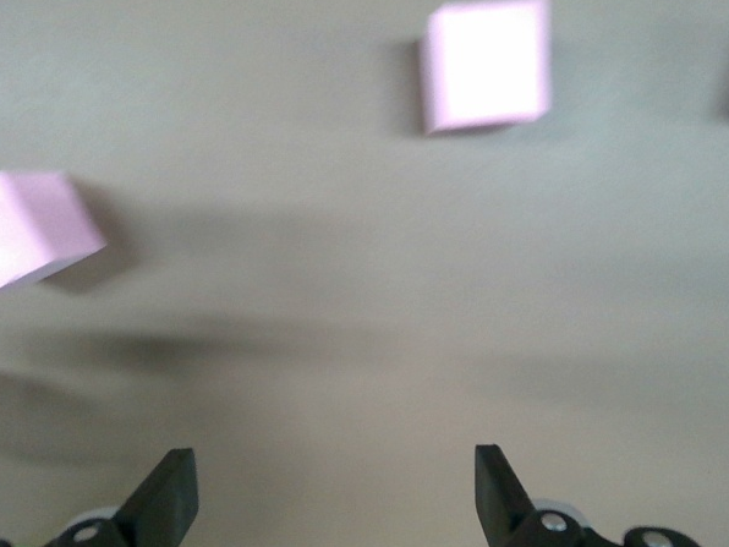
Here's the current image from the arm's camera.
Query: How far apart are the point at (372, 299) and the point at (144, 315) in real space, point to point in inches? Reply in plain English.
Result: The straight-line distance between the point at (372, 299) and the point at (144, 315) is 6.8 inches.
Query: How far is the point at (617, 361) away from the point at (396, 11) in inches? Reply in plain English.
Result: The Euclidean distance from the point at (617, 361) to the point at (396, 11) measures 11.9 inches.
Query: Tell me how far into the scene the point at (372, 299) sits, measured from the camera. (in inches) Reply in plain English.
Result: The camera is separated from the point at (372, 299) by 13.9 inches.
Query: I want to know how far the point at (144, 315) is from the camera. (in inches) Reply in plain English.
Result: The distance from the camera to the point at (144, 315) is 14.0 inches.
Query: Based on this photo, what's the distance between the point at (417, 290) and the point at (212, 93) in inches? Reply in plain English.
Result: The 3D distance between the point at (417, 290) and the point at (212, 93) comes to 7.9 inches.
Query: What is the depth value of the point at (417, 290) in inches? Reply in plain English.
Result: The z-distance from the camera to the point at (417, 290) is 13.8 inches.
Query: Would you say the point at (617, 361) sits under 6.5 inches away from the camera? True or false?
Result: False
